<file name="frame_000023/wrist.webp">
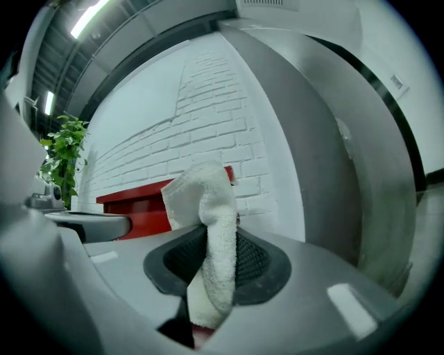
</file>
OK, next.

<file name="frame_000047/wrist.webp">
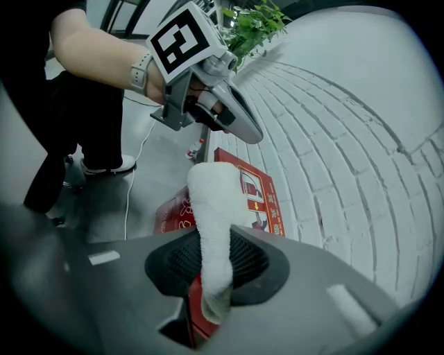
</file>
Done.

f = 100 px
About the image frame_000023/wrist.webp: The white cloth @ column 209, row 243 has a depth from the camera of 0.081 m.
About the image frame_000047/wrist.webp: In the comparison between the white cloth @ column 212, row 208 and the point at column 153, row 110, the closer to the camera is the white cloth @ column 212, row 208.
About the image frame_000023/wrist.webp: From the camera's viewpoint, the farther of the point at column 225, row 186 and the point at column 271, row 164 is the point at column 271, row 164.
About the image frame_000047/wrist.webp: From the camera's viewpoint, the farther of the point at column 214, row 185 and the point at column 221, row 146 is the point at column 221, row 146.
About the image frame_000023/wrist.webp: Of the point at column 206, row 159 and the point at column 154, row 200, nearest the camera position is the point at column 154, row 200.
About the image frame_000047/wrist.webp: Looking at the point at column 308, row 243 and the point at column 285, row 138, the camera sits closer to the point at column 308, row 243.
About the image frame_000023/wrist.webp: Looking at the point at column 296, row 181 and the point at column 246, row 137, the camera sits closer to the point at column 296, row 181.
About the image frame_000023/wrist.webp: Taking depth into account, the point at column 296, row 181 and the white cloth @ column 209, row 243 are 0.338 m apart.
